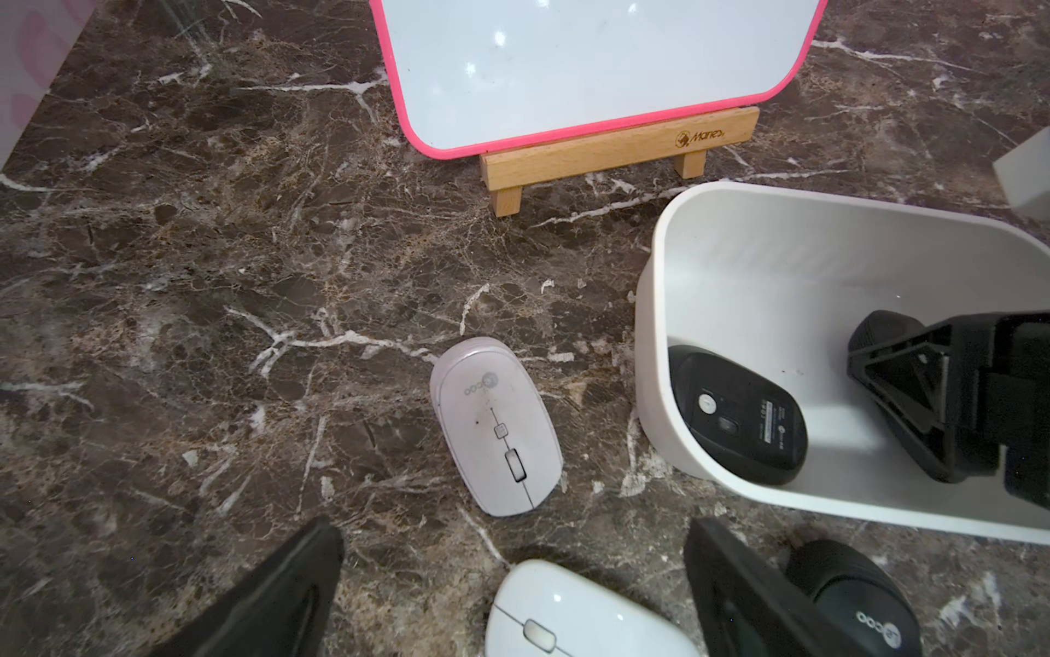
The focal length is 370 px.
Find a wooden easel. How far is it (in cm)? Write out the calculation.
Location: (683, 138)
Opposite edges: (486, 186), (749, 138)
Span in pixels = √((749 - 486)² + (186 - 138)²) = 267 px
Physical span ≈ 18.6 cm
Distance = focal length × physical span / span in pixels = 370 × 18.6 / 267 = 25.8 cm
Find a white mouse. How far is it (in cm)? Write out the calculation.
Location: (490, 409)
Opposite edges: (448, 445), (544, 406)
Span in pixels = √((544 - 448)² + (445 - 406)²) = 104 px
Physical span ≈ 5.6 cm
Distance = focal length × physical span / span in pixels = 370 × 5.6 / 104 = 19.9 cm
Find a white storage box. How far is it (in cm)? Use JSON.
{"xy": [771, 268], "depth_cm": 26.3}
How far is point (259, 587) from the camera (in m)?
0.07
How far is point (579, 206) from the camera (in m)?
0.29
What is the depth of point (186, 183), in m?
0.28
